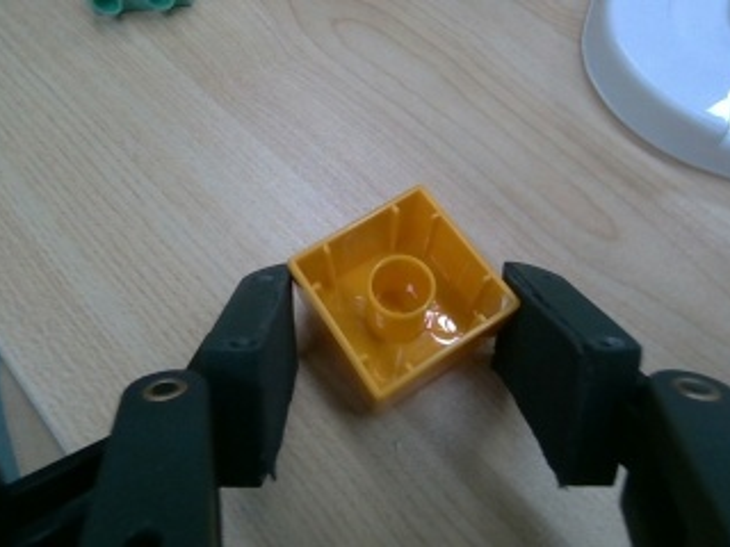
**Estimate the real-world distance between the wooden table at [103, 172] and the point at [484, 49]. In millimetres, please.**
That's roughly 115 mm.

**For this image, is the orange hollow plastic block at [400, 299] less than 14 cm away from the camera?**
Yes

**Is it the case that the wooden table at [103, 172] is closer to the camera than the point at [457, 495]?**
No

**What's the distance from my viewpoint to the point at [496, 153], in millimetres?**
It's roughly 132 mm from the lens.

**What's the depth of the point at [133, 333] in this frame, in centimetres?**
That's 11.5 cm.

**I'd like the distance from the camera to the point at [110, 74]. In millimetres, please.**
I'd say 148 mm.

